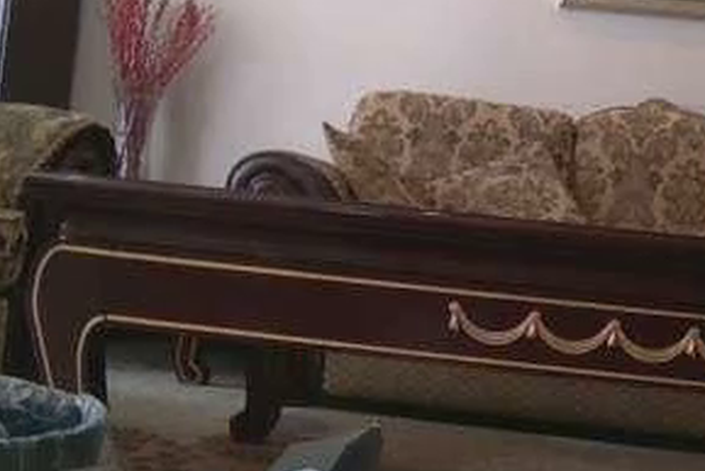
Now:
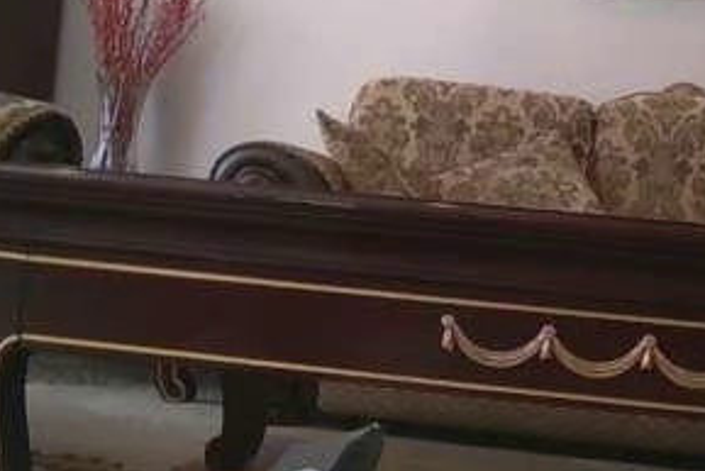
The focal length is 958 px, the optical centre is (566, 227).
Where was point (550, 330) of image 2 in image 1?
[535, 315]
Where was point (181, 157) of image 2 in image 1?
[192, 159]
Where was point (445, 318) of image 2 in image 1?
[451, 305]
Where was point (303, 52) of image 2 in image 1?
[305, 65]
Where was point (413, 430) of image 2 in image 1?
[409, 411]
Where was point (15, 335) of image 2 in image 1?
[101, 316]
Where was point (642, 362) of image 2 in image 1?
[608, 341]
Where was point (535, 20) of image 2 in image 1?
[520, 39]
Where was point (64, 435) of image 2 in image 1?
hidden
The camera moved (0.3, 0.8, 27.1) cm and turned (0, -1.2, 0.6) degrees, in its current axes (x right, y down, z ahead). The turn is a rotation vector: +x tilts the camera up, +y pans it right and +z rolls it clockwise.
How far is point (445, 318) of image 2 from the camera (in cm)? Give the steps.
Same point in image 1: (451, 305)
Lens distortion: small
Corrected for the turn = (451, 305) rotated by (0, 1.2, -0.6) degrees = (472, 306)
Parallax in x = 472 - 445 = 27 px
Pixels from centre = 472 - 566 = -94 px
Depth = (focal length * move right - pixels from centre * move ahead) / parallax = (958 * 0.3 - (-94) * 27.1) / 27 = (287.4 - (-2547.4)) / 27 = 2834.8 / 27 = 105.0 cm
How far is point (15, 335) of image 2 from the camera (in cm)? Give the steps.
Same point in image 1: (101, 316)
Lens distortion: small
Corrected for the turn = (101, 316) rotated by (0, 1.2, -0.6) degrees = (126, 320)
Parallax in x = 126 - 15 = 111 px
Pixels from centre = 126 - 566 = -440 px
Depth = (focal length * move right - pixels from centre * move ahead) / parallax = (958 * 0.3 - (-440) * 27.1) / 111 = (287.4 - (-11924)) / 111 = 12211.4 / 111 = 110.0 cm
